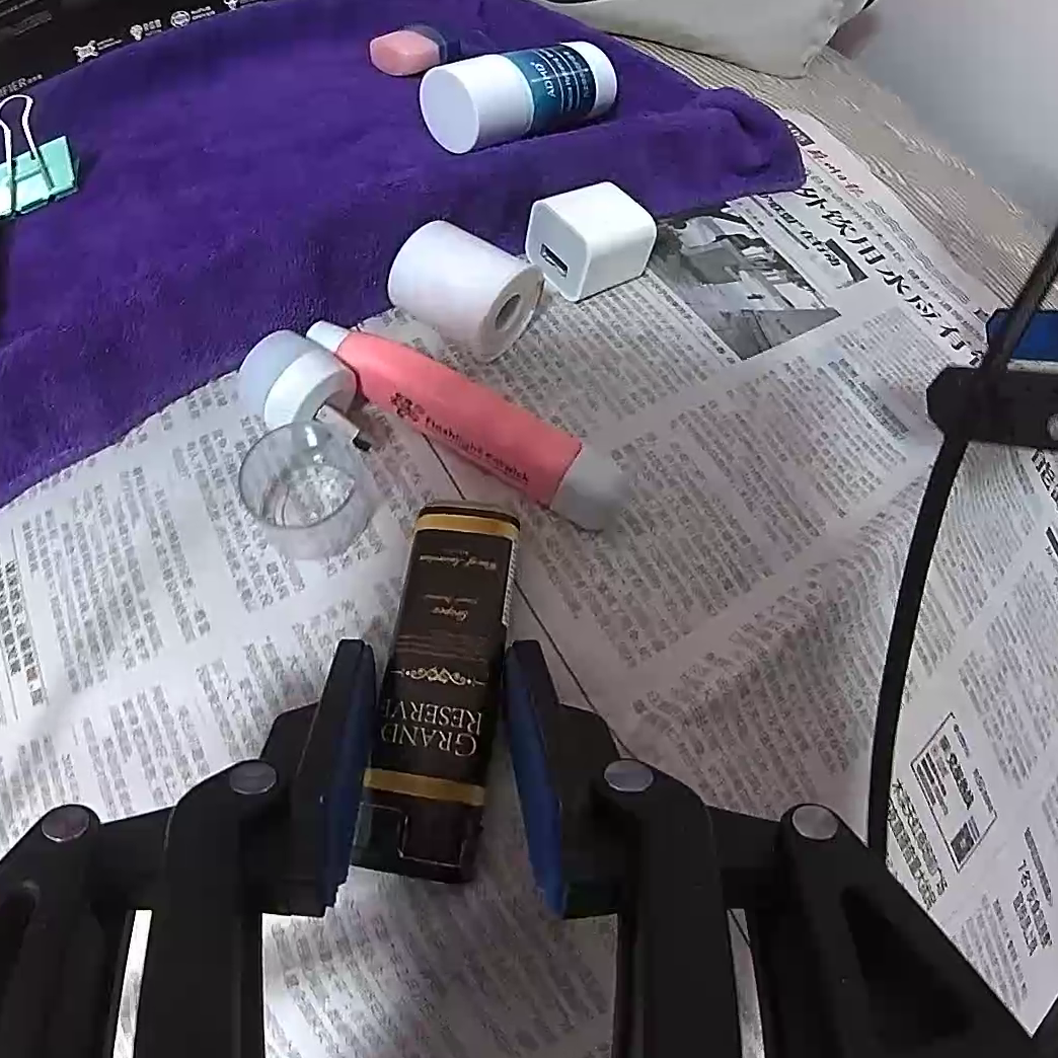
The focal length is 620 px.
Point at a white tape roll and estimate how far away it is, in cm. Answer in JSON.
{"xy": [463, 290], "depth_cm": 14.6}
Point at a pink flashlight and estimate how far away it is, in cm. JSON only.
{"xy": [478, 437], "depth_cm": 14.1}
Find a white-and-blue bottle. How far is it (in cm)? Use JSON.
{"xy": [519, 92], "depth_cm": 18.5}
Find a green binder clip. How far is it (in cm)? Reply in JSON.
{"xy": [32, 178], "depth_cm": 19.3}
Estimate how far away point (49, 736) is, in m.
0.116
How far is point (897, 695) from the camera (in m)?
0.117
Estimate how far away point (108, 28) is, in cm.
26.2
